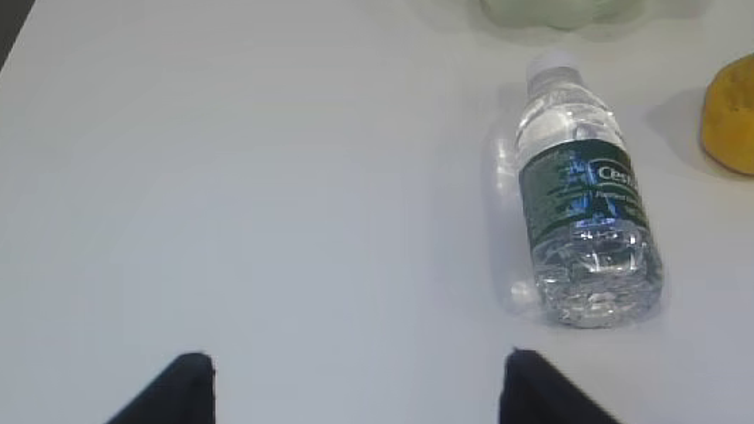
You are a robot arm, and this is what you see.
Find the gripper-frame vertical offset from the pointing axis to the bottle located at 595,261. down: 6.3 centimeters
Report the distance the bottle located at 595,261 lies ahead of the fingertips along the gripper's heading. 19.7 centimeters
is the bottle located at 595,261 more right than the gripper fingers yes
